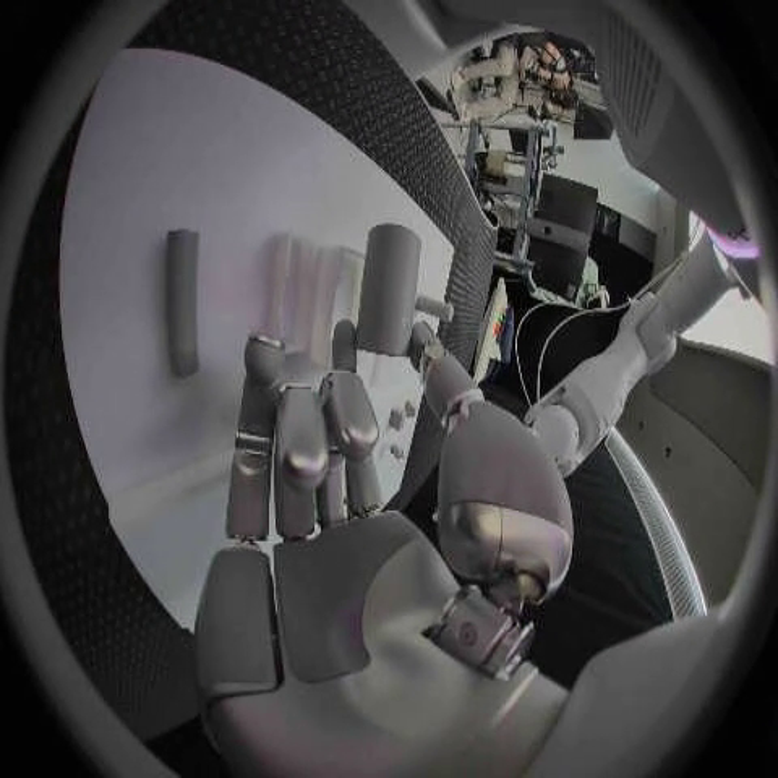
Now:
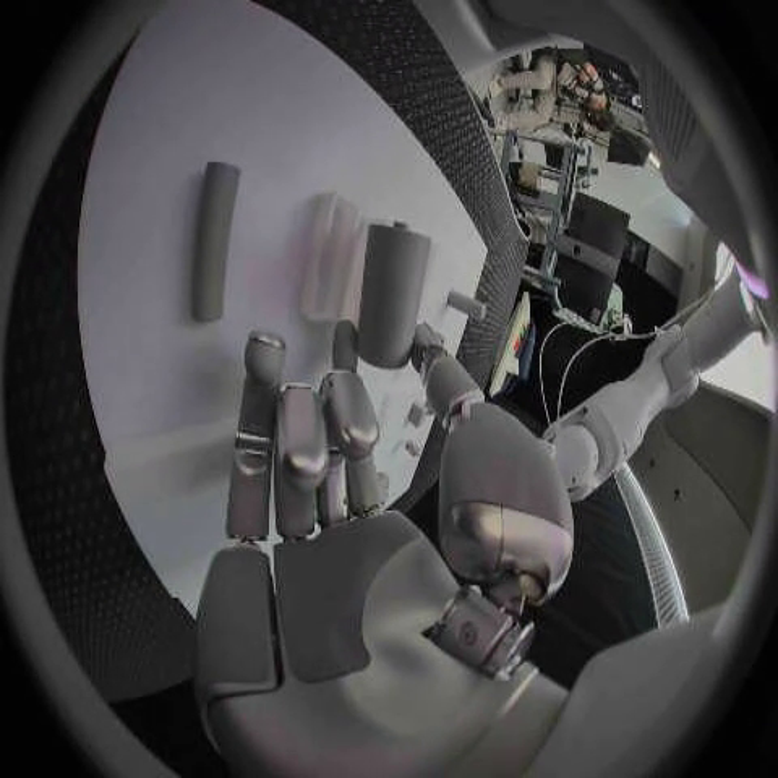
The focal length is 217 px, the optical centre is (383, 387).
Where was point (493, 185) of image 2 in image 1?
[454, 184]
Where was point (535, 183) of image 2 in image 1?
[502, 171]
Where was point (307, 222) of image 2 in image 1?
[268, 263]
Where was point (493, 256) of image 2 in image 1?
[461, 253]
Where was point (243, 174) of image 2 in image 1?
[202, 235]
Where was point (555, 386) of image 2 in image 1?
[533, 367]
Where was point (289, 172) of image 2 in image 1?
[246, 219]
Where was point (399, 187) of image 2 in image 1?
[356, 208]
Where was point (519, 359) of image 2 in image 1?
[500, 343]
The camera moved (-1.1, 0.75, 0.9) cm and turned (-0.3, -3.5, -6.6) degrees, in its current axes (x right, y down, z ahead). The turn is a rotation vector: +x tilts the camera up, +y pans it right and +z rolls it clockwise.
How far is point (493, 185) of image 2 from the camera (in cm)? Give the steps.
In image 1: (454, 184)
Lens distortion: too large to triangulate
Depth by eye ≈ 24.0 cm
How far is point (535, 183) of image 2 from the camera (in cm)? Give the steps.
In image 1: (502, 171)
Lens distortion: too large to triangulate
Depth by eye ≈ 79.2 cm
